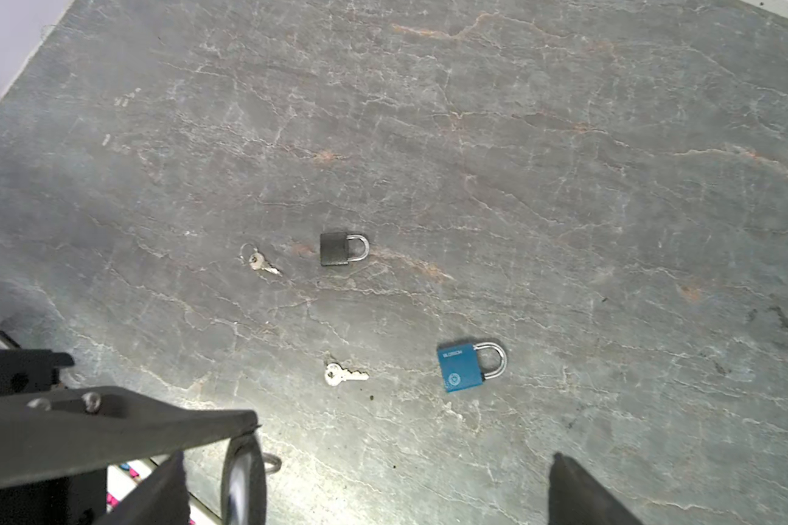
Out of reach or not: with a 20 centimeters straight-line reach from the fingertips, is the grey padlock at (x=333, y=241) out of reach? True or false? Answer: True
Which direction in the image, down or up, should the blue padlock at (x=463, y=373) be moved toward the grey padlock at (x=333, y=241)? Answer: Up
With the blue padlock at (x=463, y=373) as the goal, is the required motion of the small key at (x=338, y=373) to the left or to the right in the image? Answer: Right
